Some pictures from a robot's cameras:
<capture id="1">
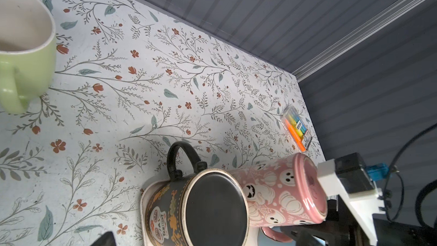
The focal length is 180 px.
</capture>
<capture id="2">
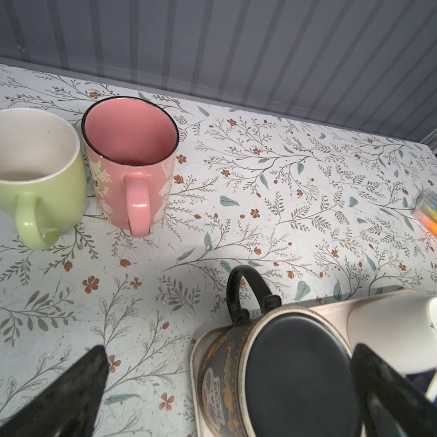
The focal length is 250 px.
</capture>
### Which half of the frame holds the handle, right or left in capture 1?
Left

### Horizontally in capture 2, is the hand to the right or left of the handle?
Right

